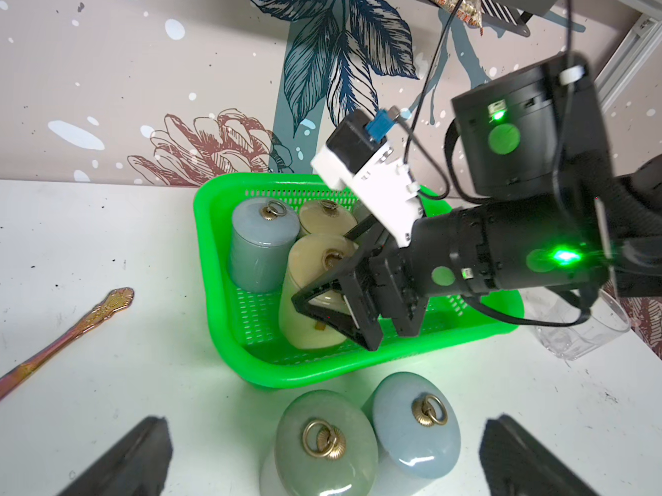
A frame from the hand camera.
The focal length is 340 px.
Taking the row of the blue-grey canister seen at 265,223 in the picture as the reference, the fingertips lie below it.
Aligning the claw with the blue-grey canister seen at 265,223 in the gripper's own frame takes 0.070 m to the left and 0.070 m down.
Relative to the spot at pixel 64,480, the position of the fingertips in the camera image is higher.
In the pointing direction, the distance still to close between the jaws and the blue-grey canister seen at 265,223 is 0.286 m.
